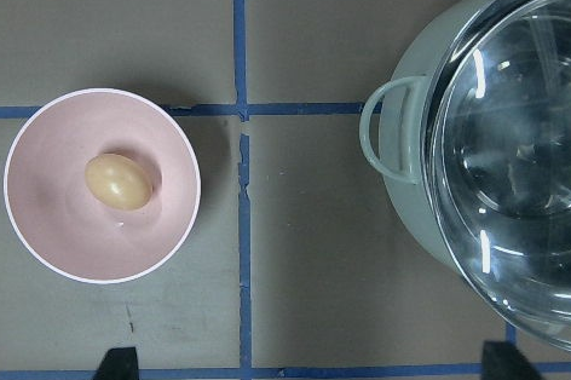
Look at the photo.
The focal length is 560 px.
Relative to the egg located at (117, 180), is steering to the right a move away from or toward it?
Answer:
away from
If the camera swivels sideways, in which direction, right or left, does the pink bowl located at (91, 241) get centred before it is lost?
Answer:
left
